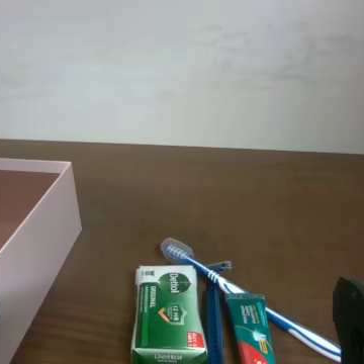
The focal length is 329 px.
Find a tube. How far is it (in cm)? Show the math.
Pixel: (248, 329)
Endpoints: (235, 331), (268, 325)
Apparent size = √((268 − 235)² + (331 − 325)²) = 34 px
Physical size ≈ 2.7 cm
Distance from the camera = focal length × physical size / apparent size = 329 × 2.7 / 34 = 26.1 cm
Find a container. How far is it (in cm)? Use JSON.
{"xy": [50, 233], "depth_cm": 31.4}
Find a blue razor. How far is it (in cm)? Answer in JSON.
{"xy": [213, 302], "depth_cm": 28.8}
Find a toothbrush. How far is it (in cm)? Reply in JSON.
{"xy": [237, 288], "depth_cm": 29.8}
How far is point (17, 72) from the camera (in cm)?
60.6
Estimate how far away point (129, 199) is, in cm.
46.5
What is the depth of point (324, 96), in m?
0.553
